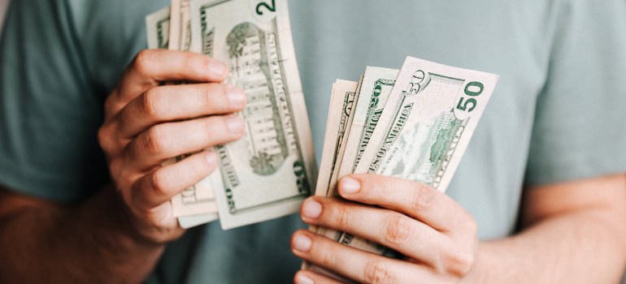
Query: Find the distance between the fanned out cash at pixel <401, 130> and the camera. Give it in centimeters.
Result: 37.7 centimetres.
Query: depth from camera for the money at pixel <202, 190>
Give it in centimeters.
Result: 42.1 centimetres.
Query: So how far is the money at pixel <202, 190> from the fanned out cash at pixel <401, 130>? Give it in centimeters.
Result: 14.9 centimetres.
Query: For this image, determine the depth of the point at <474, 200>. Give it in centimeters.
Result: 44.2 centimetres.
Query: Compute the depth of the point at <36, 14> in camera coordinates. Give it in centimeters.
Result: 48.3 centimetres.
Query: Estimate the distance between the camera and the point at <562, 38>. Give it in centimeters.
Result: 41.6 centimetres.
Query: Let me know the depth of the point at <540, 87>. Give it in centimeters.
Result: 43.2 centimetres.
